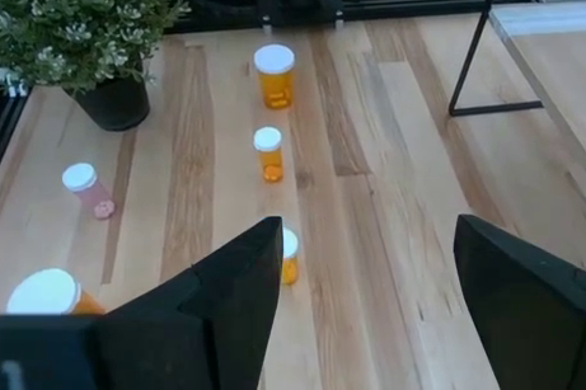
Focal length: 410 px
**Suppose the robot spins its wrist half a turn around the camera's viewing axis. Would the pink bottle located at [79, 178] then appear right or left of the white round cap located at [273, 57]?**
Right.

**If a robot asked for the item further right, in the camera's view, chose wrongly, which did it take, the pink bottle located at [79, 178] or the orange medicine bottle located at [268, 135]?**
The pink bottle.

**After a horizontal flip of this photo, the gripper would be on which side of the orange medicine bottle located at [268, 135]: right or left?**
Left.

